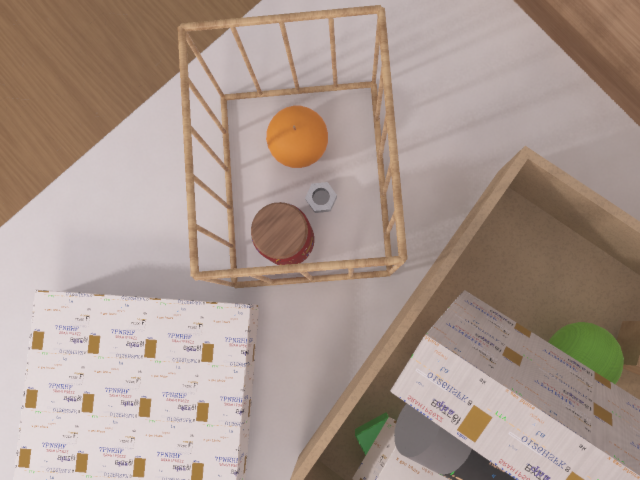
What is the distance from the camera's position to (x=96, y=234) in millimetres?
783

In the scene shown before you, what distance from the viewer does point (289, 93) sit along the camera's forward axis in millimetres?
783

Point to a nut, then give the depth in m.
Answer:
(318, 188), 0.761 m

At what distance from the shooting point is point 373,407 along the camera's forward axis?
0.743 metres

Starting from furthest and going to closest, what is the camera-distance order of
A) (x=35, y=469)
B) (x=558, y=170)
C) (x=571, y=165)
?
1. (x=571, y=165)
2. (x=35, y=469)
3. (x=558, y=170)

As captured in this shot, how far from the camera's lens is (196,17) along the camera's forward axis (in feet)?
5.057

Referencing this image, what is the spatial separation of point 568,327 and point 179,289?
43.6 centimetres

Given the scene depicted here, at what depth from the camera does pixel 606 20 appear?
741 mm

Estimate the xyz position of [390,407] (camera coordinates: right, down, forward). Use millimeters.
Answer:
(80, 189, 742)

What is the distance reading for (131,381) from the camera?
69.7cm

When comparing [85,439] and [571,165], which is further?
[571,165]

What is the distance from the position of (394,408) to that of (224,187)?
0.324 metres

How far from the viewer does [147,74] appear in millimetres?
1532

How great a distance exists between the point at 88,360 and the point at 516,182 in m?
0.506

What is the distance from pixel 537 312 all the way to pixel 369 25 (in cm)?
39.3

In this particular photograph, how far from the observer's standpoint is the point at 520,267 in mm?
752

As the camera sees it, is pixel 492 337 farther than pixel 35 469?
No

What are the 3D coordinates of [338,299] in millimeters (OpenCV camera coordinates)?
(21, 69, 761)
